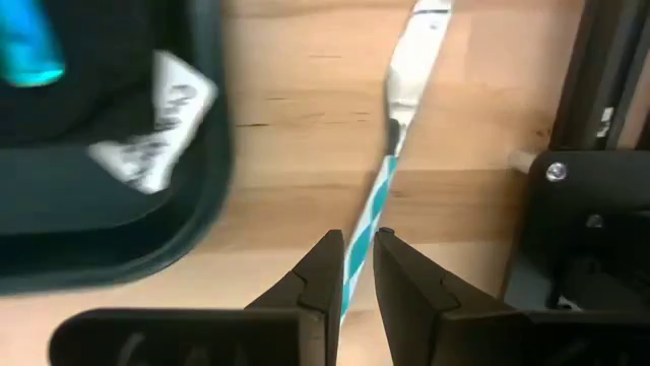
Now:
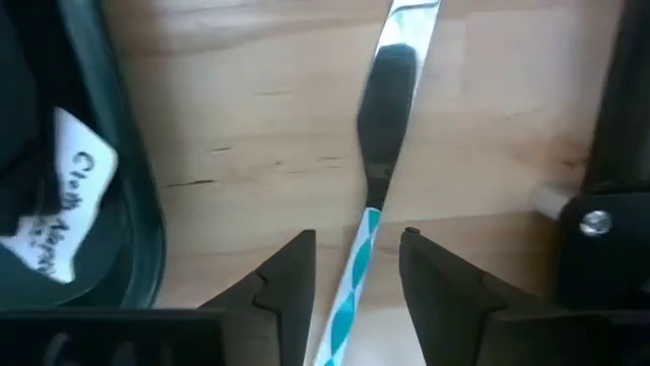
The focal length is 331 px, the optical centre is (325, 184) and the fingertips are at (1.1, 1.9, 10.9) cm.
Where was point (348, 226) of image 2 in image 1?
[370, 171]
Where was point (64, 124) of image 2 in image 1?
[163, 63]
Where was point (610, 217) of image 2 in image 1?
[567, 168]
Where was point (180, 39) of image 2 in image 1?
[260, 4]
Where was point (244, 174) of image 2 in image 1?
[292, 120]
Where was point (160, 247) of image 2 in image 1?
[225, 181]
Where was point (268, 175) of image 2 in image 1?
[311, 123]
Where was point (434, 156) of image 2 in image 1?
[441, 119]
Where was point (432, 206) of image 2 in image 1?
[436, 160]
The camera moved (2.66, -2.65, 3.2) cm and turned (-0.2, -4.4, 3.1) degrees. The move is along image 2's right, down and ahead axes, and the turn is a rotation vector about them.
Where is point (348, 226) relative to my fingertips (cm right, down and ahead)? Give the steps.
Same point in image 1: (370, 171)
Lens distortion: small
Corrected for the turn = (370, 171) rotated by (0.2, 4.4, -3.1) degrees = (395, 167)
Shift in y = 167 − 226 = -59 px
Pixels from centre = 167 − 184 = -17 px
Depth = (focal length × move down − pixels from centre × move ahead) ÷ shift = (331 × (-2.65) − (-17) × 3.2) ÷ (-59) = (-877.15 − (-54.4)) ÷ (-59) = -822.75 ÷ (-59) = 13.9 cm
Right of the camera = (x − centre x) × depth ÷ focal length = (348 − 325) × 13.9 ÷ 331 = 1.0 cm
Down from the camera = (y − centre y) × depth ÷ focal length = (226 − 184) × 13.9 ÷ 331 = 1.8 cm
Offset = (right, down, depth) − fingertips = (1.0, 1.8, 13.9) − (1.1, 1.9, 10.9) = (-0.1, -0.1, 3.0) cm
Would the fingertips close on that exact spot? no
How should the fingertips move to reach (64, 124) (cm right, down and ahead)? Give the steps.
Same point in image 1: (163, 63)
Lens distortion: small
Corrected for the turn = (163, 63) rotated by (0.2, 4.4, -3.1) degrees = (187, 74)
Shift in x = 187 − 64 = 123 px
Pixels from centre = 187 − 325 = -138 px
Depth = (focal length × move right − pixels from centre × move ahead) ÷ shift = (331 × 2.66 − (-138) × 3.2) ÷ 123 = (880.46 − (-441.6)) ÷ 123 = 1322.06 ÷ 123 = 10.7 cm
Right of the camera ≈ -8.6 cm
Down from the camera ≈ -2.0 cm
Offset = (right, down, depth) − fingertips = (-8.6, -2.0, 10.7) − (1.1, 1.9, 10.9) = (-9.7, -3.9, -0.2) cm
Would the fingertips close on that exact spot? no
